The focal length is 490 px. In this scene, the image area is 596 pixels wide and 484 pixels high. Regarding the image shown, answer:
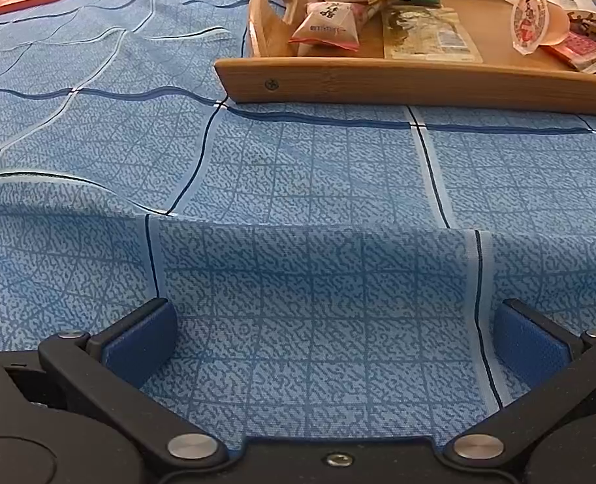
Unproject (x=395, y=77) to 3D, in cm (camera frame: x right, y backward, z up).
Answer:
(5.2, -25.0, 8.8)

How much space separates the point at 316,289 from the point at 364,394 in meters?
0.037

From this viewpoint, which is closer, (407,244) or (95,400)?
(95,400)

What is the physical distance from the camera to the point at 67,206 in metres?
0.176

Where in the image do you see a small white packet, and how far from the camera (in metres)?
[329, 27], 0.293 metres

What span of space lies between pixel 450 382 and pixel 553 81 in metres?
0.199

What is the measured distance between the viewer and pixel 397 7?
0.371 m

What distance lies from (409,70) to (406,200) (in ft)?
0.302

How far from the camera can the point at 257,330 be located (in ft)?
0.500

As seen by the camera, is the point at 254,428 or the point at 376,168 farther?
the point at 376,168

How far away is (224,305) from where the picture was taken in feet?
0.515

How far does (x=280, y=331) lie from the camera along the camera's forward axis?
0.499 ft

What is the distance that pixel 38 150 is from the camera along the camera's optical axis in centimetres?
22.0

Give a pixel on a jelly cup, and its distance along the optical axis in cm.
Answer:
[534, 17], 28.9 cm

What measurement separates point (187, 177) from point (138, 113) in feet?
0.244

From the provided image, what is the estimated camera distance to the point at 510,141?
0.230 m

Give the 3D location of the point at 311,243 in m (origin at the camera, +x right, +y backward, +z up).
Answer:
(0.004, -0.155, 0.000)

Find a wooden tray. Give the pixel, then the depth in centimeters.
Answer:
[472, 82], 24.8 centimeters

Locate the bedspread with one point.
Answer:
(314, 167)

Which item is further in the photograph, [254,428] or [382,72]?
[382,72]

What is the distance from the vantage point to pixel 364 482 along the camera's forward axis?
57 millimetres
